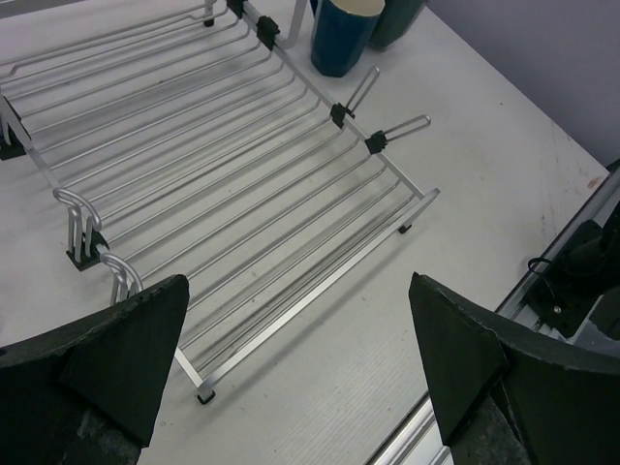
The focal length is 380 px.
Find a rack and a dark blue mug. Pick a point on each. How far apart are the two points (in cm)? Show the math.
Rack: at (192, 154), depth ≈ 45.2 cm
Dark blue mug: at (345, 23), depth ≈ 47.9 cm
Offset across the image ≈ 25.4 cm
Depth offset = 47.9 − 45.2 = 2.7 cm
Total distance = √(offset across the image² + depth offset²) = √(25.4² + 2.7²) = 25.5 cm
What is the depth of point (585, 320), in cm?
47.5
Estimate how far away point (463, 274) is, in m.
0.476
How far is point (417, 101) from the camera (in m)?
0.595
